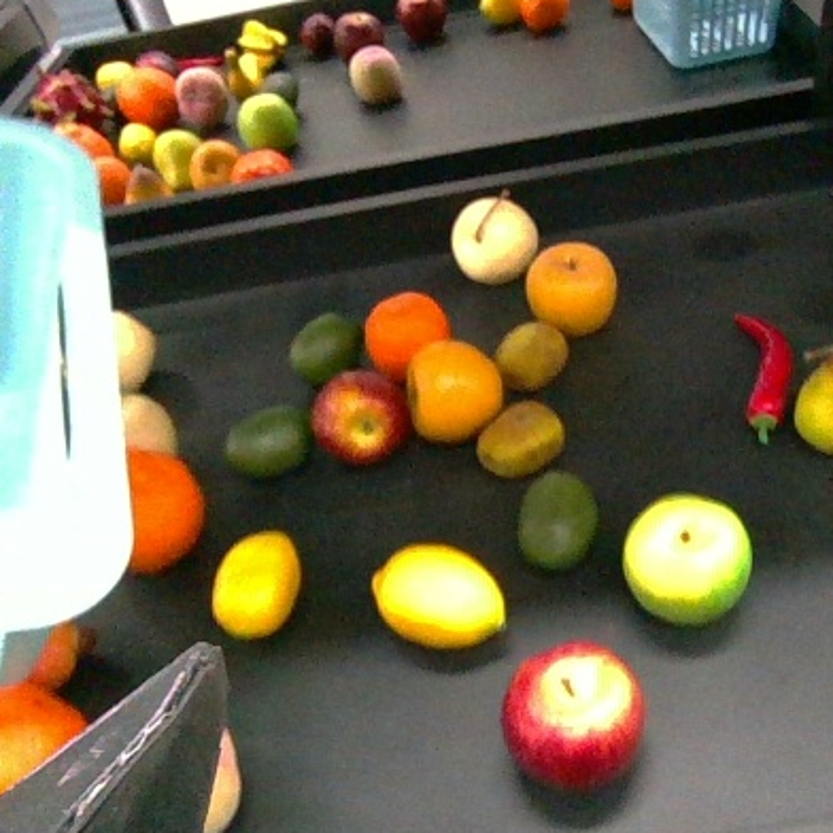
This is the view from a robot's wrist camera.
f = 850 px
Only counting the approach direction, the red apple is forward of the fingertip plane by 271 mm.
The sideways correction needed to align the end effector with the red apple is 35 mm right.
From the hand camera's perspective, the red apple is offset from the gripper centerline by 276 mm down.
